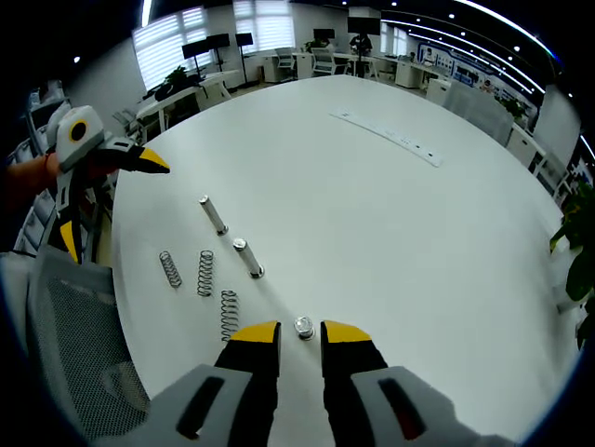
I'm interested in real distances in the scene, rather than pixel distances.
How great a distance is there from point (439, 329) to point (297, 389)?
0.155 meters

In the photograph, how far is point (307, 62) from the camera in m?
2.646

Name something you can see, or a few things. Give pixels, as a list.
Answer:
- mesh chair [75,354]

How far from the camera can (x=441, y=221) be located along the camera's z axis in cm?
22.9

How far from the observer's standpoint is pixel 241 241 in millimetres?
158

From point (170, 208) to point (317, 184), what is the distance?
246mm

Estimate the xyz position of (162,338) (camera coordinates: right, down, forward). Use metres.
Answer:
(-0.159, 0.124, 0.157)

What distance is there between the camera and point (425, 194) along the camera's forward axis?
0.260m

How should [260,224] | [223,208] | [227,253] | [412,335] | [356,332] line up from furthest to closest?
[223,208] → [260,224] → [227,253] → [412,335] → [356,332]

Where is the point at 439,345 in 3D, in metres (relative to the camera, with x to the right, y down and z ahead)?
(0.143, 0.118, 0.139)

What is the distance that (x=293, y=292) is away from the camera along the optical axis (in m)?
0.190

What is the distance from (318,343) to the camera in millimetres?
159

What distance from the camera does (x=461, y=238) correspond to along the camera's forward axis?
0.685 feet

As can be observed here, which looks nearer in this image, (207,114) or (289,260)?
(289,260)

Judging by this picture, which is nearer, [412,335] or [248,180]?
[412,335]

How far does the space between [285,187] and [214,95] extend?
113.31 inches

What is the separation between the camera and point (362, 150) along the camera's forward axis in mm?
332

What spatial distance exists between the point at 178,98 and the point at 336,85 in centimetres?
166.9
